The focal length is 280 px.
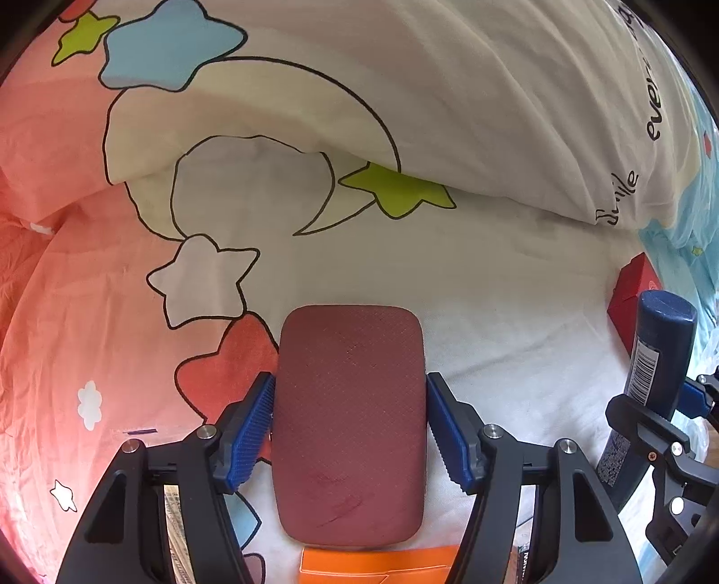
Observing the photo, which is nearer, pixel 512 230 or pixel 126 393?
pixel 126 393

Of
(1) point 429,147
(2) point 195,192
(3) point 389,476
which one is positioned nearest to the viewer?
(3) point 389,476

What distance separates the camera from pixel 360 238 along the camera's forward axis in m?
0.142

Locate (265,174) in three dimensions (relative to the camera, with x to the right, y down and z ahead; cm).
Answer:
(-5.0, -8.0, 14.9)

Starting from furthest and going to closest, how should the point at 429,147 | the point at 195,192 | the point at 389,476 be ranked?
the point at 195,192, the point at 429,147, the point at 389,476

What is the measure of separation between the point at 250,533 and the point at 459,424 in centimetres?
10.8

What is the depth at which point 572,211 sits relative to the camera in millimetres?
140

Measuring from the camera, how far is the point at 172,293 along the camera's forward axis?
0.126 metres

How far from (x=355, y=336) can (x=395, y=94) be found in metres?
0.105

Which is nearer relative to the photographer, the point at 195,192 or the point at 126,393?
the point at 126,393

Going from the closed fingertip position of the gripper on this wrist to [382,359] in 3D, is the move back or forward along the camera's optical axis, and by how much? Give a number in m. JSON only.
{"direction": "back", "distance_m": 0.025}

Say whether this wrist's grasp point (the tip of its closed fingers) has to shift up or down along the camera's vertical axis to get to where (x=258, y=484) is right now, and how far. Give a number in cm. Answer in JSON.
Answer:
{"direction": "down", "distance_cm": 4.4}

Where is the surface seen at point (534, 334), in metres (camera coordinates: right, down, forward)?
(0.105, 0.015, 0.130)

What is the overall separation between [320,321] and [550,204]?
0.541 ft

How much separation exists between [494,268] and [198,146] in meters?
0.184

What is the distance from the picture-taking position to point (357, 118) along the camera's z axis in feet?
0.340

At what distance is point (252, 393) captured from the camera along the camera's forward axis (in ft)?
0.312

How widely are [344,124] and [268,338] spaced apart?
0.105 meters

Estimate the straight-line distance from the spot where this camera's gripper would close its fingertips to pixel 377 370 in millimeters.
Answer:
31

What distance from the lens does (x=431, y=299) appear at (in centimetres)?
13.3

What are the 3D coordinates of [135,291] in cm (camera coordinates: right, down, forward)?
(-12.3, -0.9, 12.4)

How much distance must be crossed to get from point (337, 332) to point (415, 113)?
4.04 inches

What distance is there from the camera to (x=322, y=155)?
153mm

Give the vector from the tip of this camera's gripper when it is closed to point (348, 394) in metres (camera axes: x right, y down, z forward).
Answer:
(0.000, -0.002, -0.030)

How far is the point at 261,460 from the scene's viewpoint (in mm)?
103

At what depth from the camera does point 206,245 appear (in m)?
0.135
